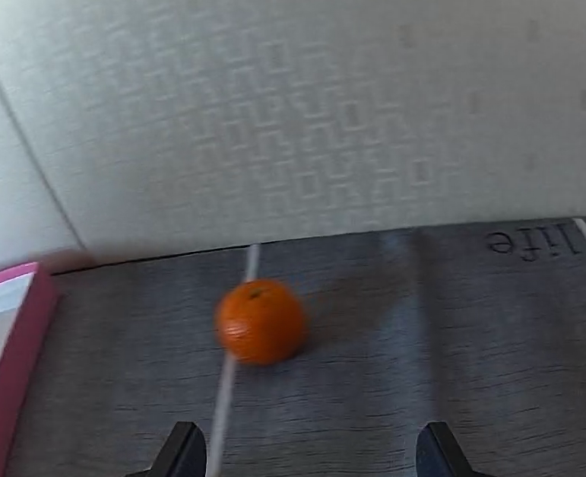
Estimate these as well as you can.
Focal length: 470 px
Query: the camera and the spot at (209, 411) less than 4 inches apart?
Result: no
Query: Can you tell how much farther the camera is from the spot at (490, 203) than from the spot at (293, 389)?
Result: approximately 2 inches
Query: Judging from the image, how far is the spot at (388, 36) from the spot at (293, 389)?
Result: approximately 7 inches
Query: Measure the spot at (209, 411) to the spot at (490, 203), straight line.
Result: approximately 7 inches
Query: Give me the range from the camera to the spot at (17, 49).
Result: approximately 9 inches
